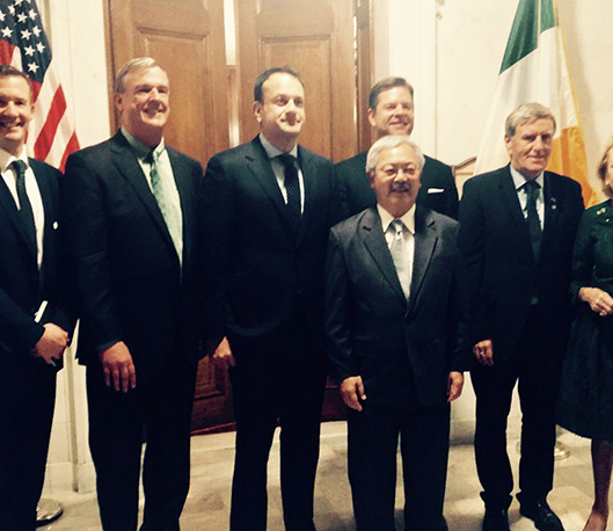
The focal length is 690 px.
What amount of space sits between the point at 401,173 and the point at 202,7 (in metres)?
2.11

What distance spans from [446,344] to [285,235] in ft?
2.15

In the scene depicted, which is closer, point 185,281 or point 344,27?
point 185,281

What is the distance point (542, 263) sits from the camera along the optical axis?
2536 millimetres

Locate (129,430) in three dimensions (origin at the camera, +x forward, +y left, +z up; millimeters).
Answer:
(2193, 568, -529)

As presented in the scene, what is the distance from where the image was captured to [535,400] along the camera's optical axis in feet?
8.66

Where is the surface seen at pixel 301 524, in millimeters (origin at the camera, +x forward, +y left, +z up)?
(2499, 17, -950)

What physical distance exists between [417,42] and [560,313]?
1.67 metres

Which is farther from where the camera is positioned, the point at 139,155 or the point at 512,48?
the point at 512,48

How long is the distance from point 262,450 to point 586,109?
2709mm

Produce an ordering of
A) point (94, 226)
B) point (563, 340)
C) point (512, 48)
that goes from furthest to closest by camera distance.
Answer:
1. point (512, 48)
2. point (563, 340)
3. point (94, 226)

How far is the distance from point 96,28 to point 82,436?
1880 mm

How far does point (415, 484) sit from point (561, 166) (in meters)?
1.95

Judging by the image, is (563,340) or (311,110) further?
(311,110)

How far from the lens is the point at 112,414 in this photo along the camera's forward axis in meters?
2.17

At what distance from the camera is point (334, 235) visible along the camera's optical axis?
2.27m

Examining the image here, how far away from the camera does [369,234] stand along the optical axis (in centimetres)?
224

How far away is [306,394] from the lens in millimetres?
2373

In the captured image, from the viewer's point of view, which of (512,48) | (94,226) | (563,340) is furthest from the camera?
(512,48)

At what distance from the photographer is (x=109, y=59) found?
3.28m

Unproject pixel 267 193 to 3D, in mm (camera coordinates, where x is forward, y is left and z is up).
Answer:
(2239, 127, 233)

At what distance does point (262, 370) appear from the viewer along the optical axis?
227 cm

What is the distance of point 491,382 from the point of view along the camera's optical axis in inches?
103
